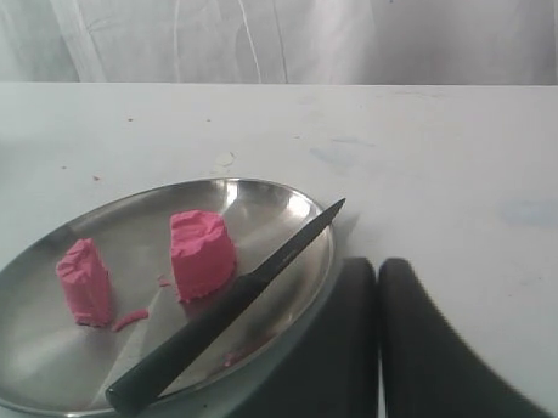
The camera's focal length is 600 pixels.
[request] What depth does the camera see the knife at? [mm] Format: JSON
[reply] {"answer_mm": 322}
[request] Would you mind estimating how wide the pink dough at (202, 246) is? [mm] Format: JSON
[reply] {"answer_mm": 48}
